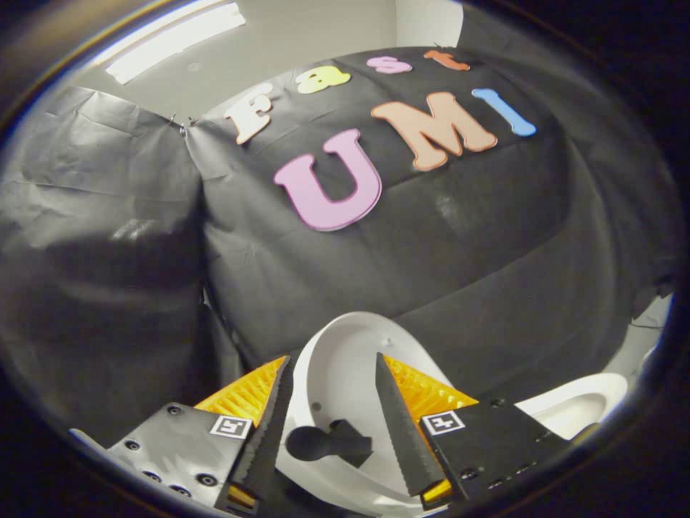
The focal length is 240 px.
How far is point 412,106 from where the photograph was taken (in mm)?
618

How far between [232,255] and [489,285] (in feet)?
2.575

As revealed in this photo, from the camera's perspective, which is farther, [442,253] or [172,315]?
[442,253]

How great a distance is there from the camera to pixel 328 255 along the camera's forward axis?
2.188 ft

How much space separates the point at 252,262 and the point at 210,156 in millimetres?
576

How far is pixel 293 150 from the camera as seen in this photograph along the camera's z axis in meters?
0.707

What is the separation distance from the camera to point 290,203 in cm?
70.5

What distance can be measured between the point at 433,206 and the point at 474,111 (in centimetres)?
48.8

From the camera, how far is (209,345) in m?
0.544

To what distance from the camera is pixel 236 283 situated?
680 millimetres

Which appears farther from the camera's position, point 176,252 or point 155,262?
point 176,252

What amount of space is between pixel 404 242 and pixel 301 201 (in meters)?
0.336

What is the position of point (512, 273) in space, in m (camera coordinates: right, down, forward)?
(0.490, 0.041, 0.563)

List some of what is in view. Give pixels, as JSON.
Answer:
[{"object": "dark knob", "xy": [328, 439]}, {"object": "white toilet lid", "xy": [341, 360]}]

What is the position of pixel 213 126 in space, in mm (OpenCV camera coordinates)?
(-587, -708, 787)

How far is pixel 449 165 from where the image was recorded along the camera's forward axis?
611 millimetres

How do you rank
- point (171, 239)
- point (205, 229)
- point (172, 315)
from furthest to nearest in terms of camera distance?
point (205, 229)
point (171, 239)
point (172, 315)

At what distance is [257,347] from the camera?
25.39 inches
